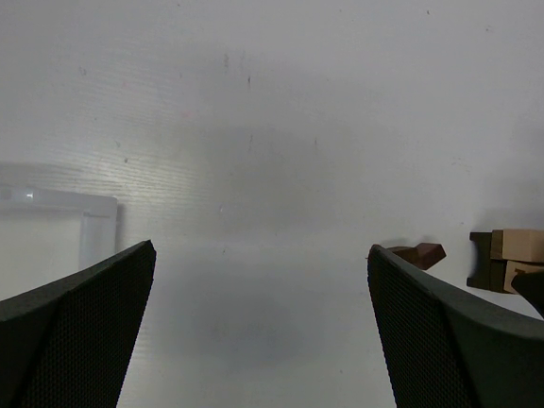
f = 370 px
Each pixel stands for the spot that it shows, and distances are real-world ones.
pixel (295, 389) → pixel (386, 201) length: 20 centimetres
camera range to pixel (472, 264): 40 centimetres
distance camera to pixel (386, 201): 38 centimetres
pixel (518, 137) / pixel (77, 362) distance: 49 centimetres
